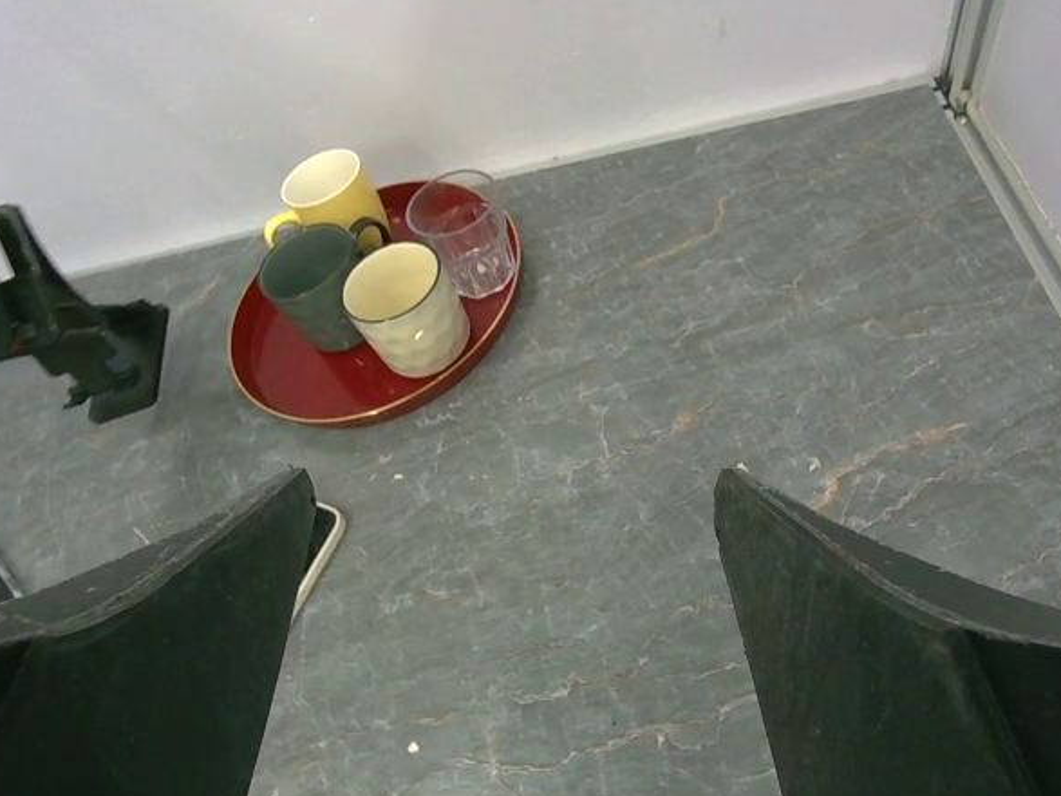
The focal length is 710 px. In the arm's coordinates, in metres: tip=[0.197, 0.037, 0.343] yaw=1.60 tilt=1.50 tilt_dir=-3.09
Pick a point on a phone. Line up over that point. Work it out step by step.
Phone: at (329, 529)
Where the gripper would land: (687, 749)
Gap right in the picture: about -0.250 m
Gap up in the picture: about 0.166 m
Picture right, in the arm's axes = (cos(yaw), sin(yaw)) = (cos(1.60), sin(1.60)) = (-0.029, 1.000)
Picture up, in the arm's axes = (-sin(yaw), cos(yaw)) = (-1.000, -0.029)
Move = gap right * picture right + gap up * picture up = -0.250 * (-0.029, 1.000) + 0.166 * (-1.000, -0.029) = (-0.159, -0.255) m
Goal = tip + move = (0.197, 0.037) + (-0.159, -0.255) = (0.038, -0.218) m
Length of the move = sqrt((-0.159)^2 + (-0.255)^2) = 0.301 m
Already lined up (within 0.02 m)? 0.301 >= 0.02, so no
